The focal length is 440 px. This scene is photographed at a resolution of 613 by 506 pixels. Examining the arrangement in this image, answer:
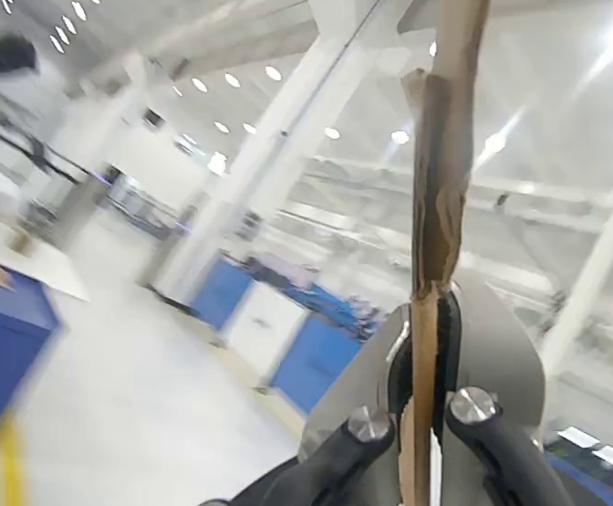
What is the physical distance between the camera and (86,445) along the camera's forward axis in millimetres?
2542

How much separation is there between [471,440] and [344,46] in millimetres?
5234

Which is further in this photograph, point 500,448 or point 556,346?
point 556,346

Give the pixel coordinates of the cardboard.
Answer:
(451, 142)

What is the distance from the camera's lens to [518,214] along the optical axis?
4.945 metres

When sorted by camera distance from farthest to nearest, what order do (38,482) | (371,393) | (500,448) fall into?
(38,482)
(371,393)
(500,448)

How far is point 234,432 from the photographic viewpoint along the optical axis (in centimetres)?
379.1

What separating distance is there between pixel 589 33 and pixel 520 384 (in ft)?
14.714

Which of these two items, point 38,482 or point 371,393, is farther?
point 38,482

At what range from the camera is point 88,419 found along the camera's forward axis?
110.32 inches

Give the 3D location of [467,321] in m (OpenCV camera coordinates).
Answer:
(0.039, 0.016, 0.100)

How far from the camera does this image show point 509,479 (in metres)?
0.066

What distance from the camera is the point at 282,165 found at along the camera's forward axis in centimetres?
552.6

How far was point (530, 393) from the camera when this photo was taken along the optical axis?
3.41 inches

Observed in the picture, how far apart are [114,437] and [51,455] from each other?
50.0 centimetres

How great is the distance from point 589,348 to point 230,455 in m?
4.429

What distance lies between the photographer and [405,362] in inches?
4.08

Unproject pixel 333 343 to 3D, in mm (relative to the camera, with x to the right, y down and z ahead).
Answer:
(347, 1043, 5039)
